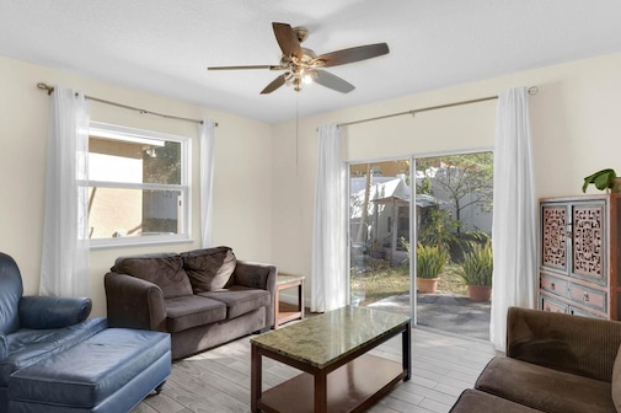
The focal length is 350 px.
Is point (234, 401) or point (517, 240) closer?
point (234, 401)

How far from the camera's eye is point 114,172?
3655mm

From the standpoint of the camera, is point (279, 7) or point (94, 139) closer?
point (279, 7)

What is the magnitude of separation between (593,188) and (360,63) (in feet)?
7.32

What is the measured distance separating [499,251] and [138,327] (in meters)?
3.33

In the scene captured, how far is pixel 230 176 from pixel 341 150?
152 cm

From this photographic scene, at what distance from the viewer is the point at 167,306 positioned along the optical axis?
3.08m

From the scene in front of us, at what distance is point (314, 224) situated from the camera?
4.64 m

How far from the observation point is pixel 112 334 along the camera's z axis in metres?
2.41

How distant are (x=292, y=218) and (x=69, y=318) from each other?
3038 millimetres

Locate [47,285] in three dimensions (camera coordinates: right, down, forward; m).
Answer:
(-2.34, 0.70, 2.98)

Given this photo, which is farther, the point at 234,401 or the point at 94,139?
the point at 94,139

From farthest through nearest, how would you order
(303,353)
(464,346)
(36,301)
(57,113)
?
(464,346)
(57,113)
(36,301)
(303,353)

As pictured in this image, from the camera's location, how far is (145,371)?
7.30 ft

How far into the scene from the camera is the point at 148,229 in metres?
3.95

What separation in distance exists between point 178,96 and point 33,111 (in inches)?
55.8

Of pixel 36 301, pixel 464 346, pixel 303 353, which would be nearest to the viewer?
pixel 303 353

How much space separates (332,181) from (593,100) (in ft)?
8.50

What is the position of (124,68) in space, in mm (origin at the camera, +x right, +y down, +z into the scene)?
(-1717, -1278, 3126)

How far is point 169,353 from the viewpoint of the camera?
249cm

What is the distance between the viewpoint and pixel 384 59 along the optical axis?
122 inches

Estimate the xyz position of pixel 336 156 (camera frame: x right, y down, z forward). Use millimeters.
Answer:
(318, -642, 4544)

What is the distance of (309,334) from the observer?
2.48 m
